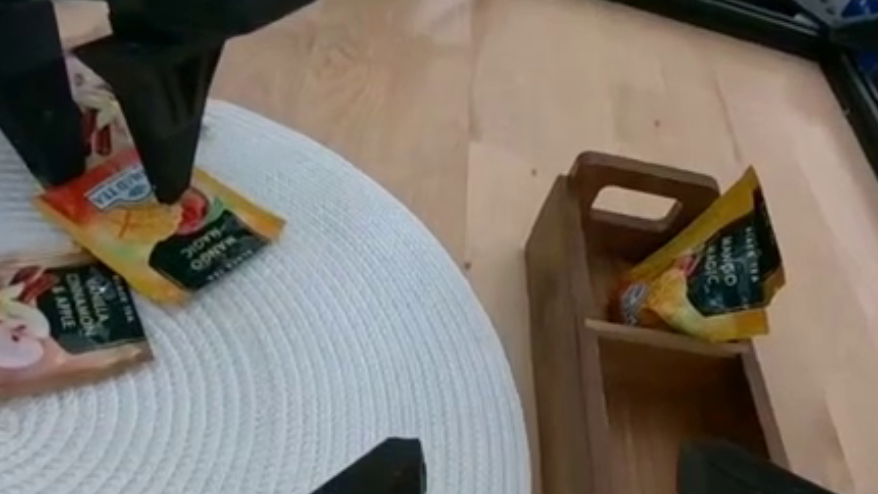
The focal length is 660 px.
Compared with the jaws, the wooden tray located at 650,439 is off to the right.
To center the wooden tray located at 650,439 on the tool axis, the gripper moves 5.7 centimeters to the right and 8.2 centimeters down.
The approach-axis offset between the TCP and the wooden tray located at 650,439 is 15.1 centimeters.
